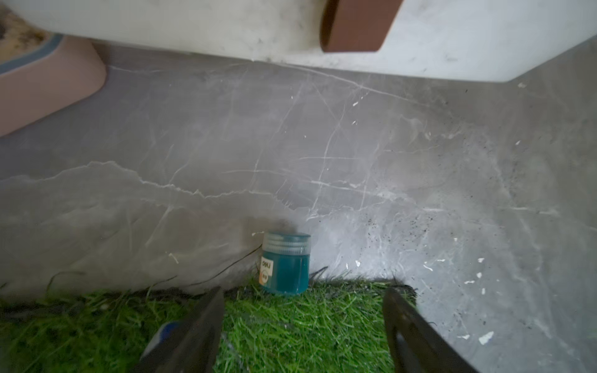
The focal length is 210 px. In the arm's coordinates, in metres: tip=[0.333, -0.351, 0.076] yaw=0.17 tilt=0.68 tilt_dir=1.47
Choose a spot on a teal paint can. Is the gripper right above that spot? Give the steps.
Teal paint can: at (285, 264)
Spot straight below the gripper: (288, 278)
Offset right in the picture ≈ -0.001 m
Offset up in the picture ≈ 0.008 m
Picture right, in the arm's axes = (cos(yaw), sin(yaw)) = (cos(0.17), sin(0.17)) = (0.986, 0.169)
Picture up, in the arm's axes = (-sin(yaw), cos(yaw)) = (-0.169, 0.986)
Move = offset right × picture right + offset up × picture up = -0.001 × (0.986, 0.169) + 0.008 × (-0.169, 0.986) = (-0.002, 0.008) m
New position = tip + move = (0.333, -0.351) + (-0.002, 0.008) = (0.331, -0.343) m
Length of the move = √((-0.002)² + 0.008²) = 0.008 m
Lined up (within 0.02 m)? 0.008 < 0.02, so yes
